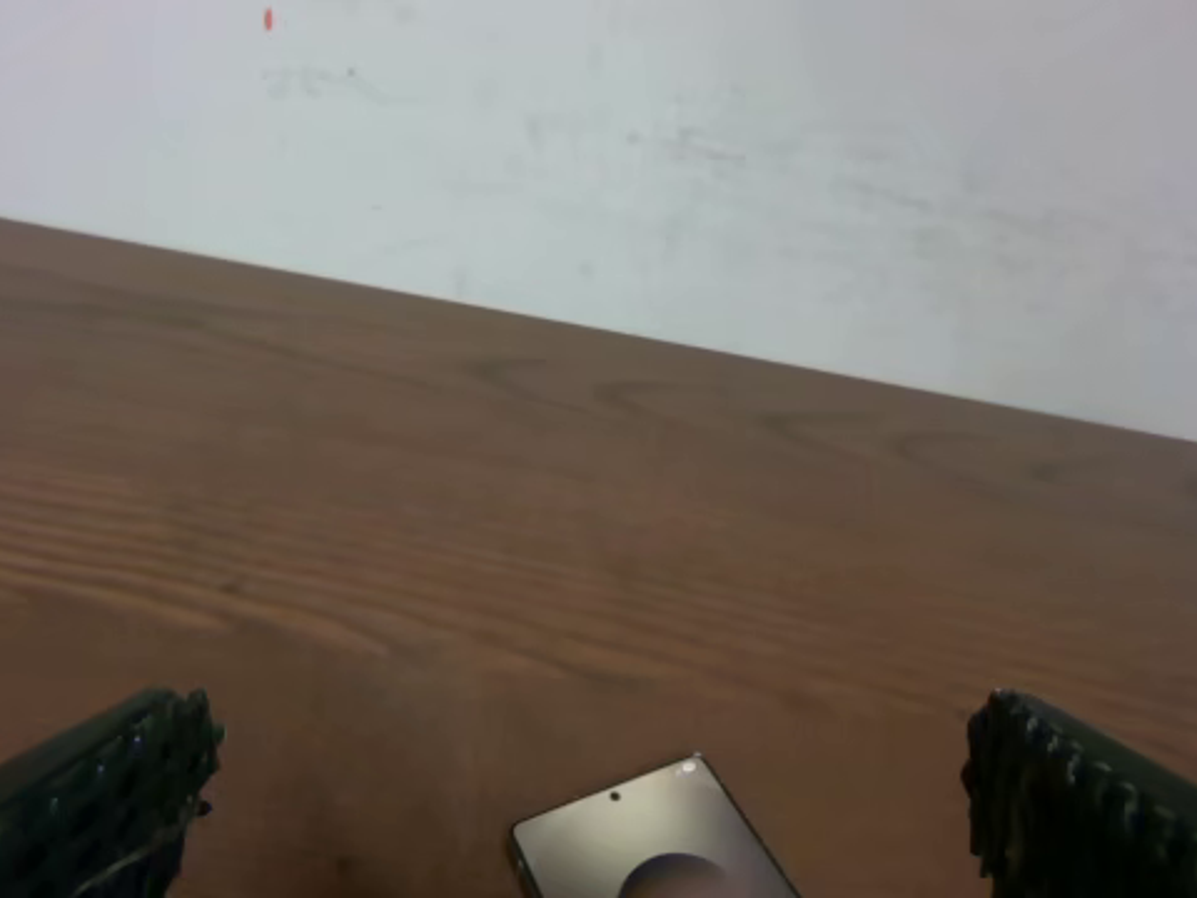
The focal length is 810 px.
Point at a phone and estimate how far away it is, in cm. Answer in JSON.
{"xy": [649, 839], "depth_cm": 26.2}
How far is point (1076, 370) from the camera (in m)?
0.66
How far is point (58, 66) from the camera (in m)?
0.53
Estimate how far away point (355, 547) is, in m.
0.37
